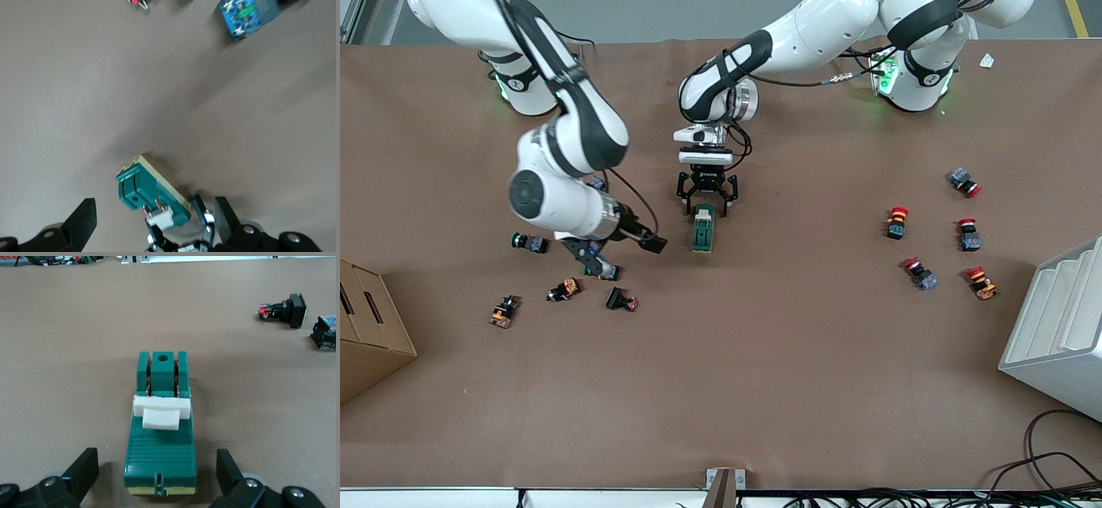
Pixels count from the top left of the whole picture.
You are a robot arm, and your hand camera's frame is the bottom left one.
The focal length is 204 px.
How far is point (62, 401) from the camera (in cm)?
20.2
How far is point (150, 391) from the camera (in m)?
0.166
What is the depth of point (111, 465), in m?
0.153
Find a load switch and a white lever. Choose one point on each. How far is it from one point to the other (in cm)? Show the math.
Load switch: pixel (161, 426), depth ≈ 12.5 cm
White lever: pixel (161, 411), depth ≈ 13.2 cm
Offset across the image ≈ 0.8 cm
Depth offset = 13.2 - 12.5 = 0.7 cm
Distance = sqrt(offset across the image^2 + depth offset^2) = sqrt(0.8^2 + 0.7^2) = 1.1 cm
